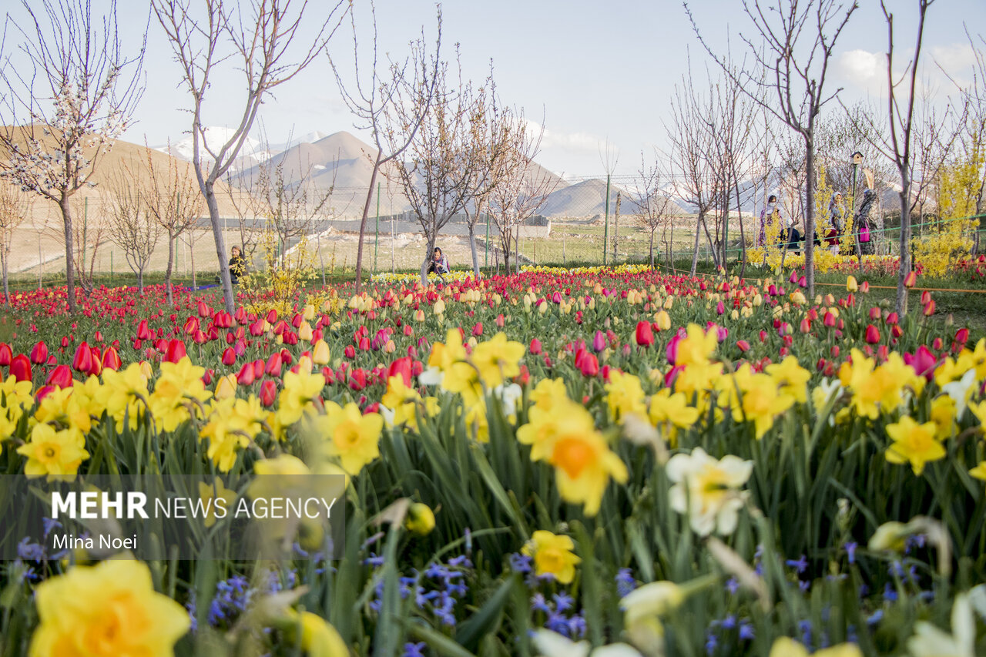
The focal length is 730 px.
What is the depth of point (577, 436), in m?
0.593
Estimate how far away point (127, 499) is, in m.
0.760
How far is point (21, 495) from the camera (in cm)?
78.2
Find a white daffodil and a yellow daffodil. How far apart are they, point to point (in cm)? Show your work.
White daffodil: pixel (708, 489), depth ≈ 63.3 cm
Yellow daffodil: pixel (583, 463), depth ≈ 59.4 cm
Offset across the image ≈ 11.8 cm
Depth offset = 63.3 - 59.4 = 3.9 cm
Distance = √(offset across the image² + depth offset²) = √(11.8² + 3.9²) = 12.4 cm
